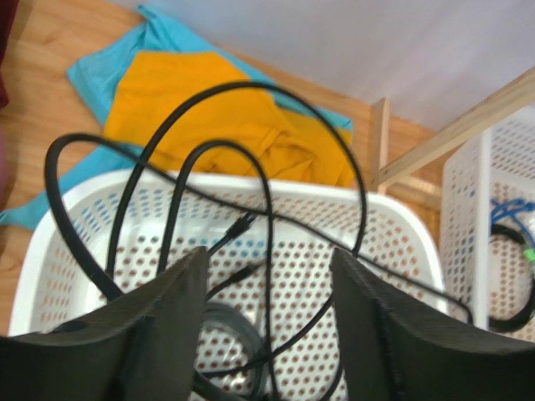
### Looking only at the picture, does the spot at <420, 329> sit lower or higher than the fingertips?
lower

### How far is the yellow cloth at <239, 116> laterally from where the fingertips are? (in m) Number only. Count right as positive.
-0.035

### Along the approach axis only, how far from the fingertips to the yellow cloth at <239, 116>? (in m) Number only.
0.243

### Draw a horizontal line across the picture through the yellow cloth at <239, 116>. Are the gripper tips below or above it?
below

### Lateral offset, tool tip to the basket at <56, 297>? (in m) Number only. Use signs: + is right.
-0.159

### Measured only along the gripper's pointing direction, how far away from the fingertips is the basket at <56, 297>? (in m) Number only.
0.046

